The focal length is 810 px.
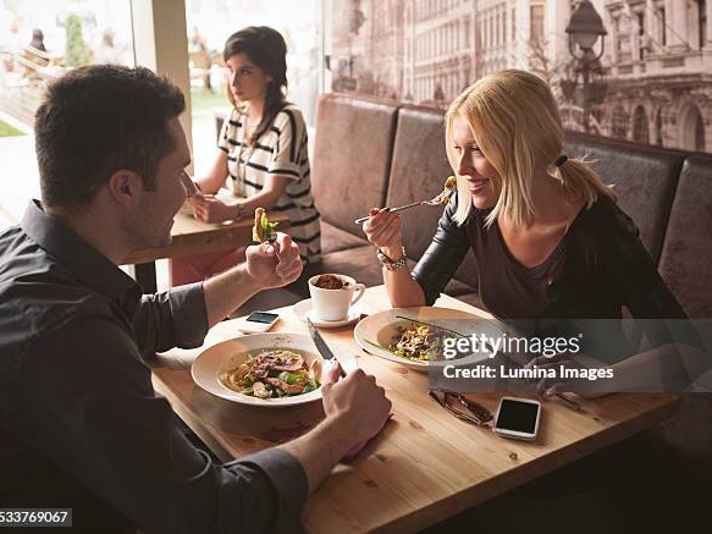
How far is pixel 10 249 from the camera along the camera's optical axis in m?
1.23

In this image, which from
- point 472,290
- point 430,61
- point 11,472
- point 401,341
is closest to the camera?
point 11,472

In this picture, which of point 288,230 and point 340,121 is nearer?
point 288,230

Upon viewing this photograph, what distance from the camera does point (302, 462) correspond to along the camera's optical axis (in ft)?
3.81

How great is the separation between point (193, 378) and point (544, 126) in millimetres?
947

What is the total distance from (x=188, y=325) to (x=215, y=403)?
24cm

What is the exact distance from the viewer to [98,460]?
105 centimetres

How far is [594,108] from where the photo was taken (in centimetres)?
284

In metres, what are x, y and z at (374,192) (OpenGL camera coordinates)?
(0.08, 0.32, -3.50)

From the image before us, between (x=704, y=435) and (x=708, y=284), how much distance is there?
440mm

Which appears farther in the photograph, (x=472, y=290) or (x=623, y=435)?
(x=472, y=290)

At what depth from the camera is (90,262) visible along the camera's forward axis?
120 centimetres

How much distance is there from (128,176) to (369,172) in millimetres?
2364

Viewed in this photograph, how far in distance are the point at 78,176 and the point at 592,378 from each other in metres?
0.95

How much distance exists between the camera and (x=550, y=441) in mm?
1312

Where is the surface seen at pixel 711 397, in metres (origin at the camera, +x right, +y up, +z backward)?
(0.92, -0.34, -2.09)

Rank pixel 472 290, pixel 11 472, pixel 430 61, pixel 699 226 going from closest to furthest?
pixel 11 472
pixel 699 226
pixel 472 290
pixel 430 61

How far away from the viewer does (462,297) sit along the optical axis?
9.26 ft

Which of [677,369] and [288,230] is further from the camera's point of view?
[288,230]

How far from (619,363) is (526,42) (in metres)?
1.87

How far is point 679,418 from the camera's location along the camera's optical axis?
202cm

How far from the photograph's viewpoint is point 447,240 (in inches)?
81.8

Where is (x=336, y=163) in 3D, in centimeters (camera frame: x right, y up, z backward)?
(-9, 48, -375)
